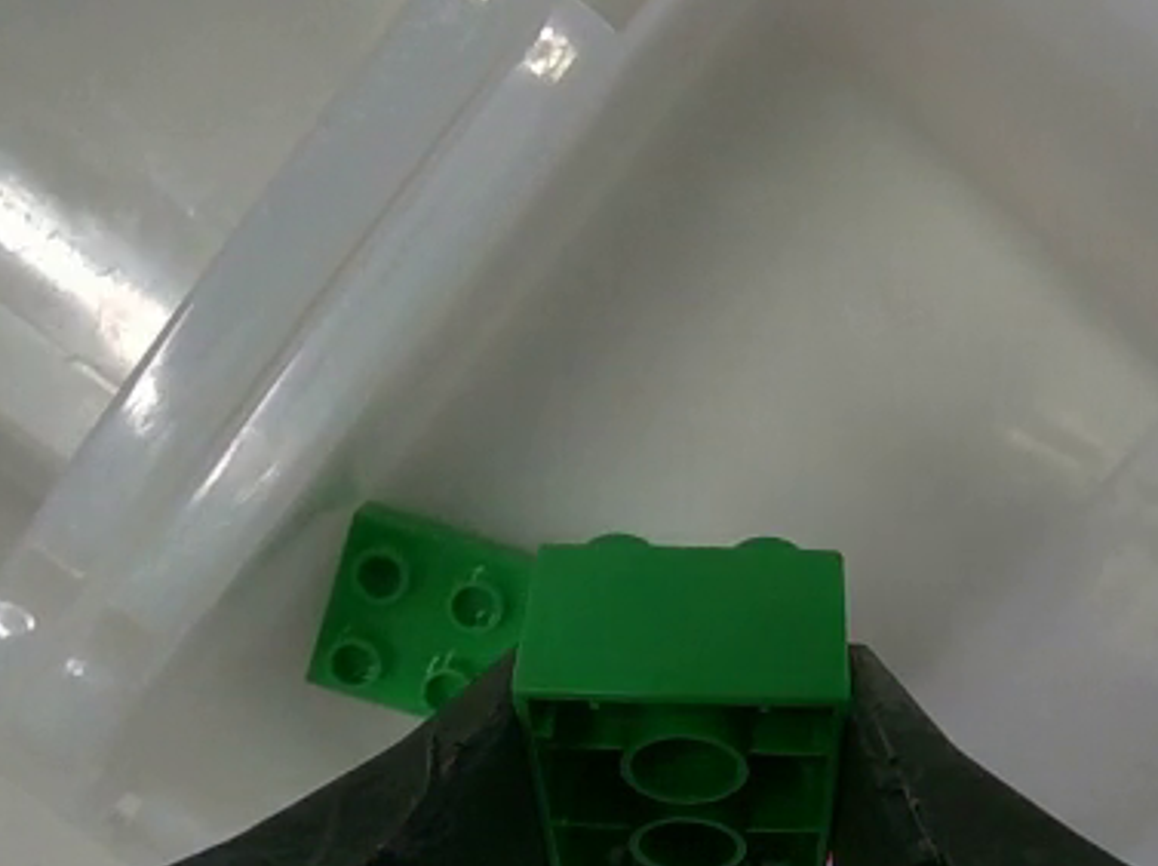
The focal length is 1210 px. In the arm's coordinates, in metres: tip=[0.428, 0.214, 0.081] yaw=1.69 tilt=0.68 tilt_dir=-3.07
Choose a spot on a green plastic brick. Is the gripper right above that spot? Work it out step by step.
Green plastic brick: pixel (680, 667)
Where the gripper would land: (691, 668)
Gap right in the picture ≈ -0.001 m
Gap up in the picture ≈ 0.010 m
Picture right, in the arm's axes = (cos(yaw), sin(yaw)) = (cos(1.69), sin(1.69)) = (-0.119, 0.993)
Picture up, in the arm's axes = (-sin(yaw), cos(yaw)) = (-0.993, -0.119)
Move = gap right * picture right + gap up * picture up = -0.001 * (-0.119, 0.993) + 0.010 * (-0.993, -0.119) = (-0.010, -0.002) m
Target = tip + move = (0.428, 0.214) + (-0.010, -0.002) = (0.418, 0.212) m
Distance to move = sqrt((-0.010)^2 + (-0.002)^2) = 0.010 m
Lined up (within 0.02 m)? 0.010 < 0.02, so yes
